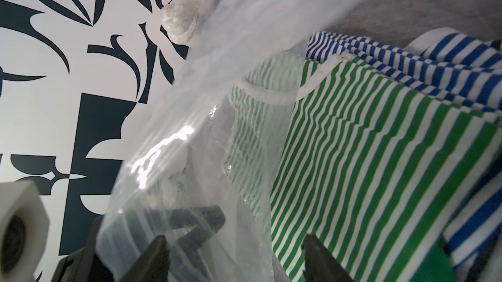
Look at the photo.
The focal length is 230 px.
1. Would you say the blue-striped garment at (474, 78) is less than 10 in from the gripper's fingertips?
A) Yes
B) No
A
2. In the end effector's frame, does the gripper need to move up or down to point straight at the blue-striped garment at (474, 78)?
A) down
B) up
B
